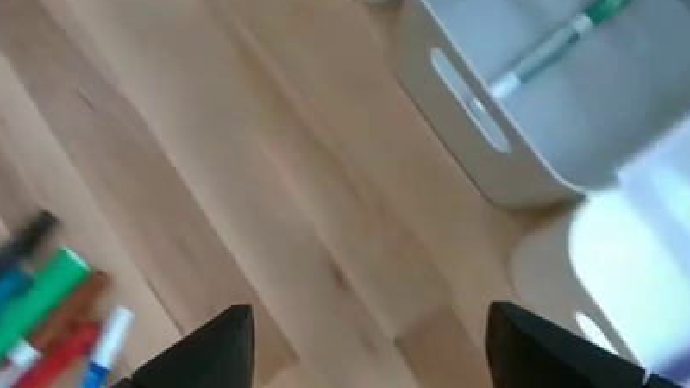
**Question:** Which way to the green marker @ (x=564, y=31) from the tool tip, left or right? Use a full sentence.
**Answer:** To reach the green marker @ (x=564, y=31), the hand has to go right.

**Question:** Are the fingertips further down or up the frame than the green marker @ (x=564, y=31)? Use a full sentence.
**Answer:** In the frame, the fingertips appear further down.

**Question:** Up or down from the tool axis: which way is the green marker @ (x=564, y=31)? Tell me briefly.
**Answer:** Move up.

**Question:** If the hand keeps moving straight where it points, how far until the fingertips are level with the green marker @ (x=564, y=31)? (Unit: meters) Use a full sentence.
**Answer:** The forward distance from the fingertips along the tool axis to the green marker @ (x=564, y=31) is 0.250m.

